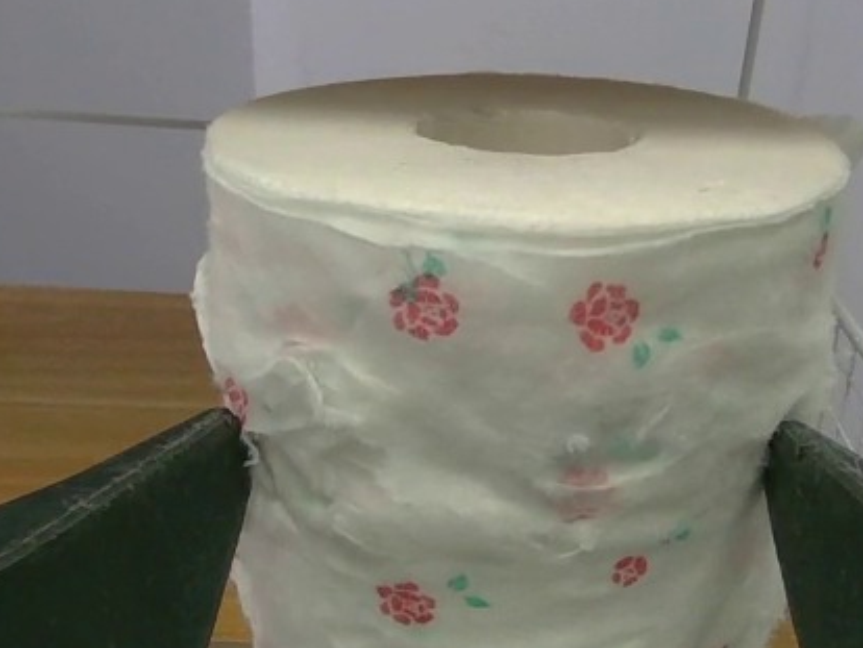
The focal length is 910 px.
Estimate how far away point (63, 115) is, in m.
0.518
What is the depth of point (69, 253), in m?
0.574
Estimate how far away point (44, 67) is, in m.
0.501
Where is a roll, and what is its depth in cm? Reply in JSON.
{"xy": [518, 305], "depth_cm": 10.6}
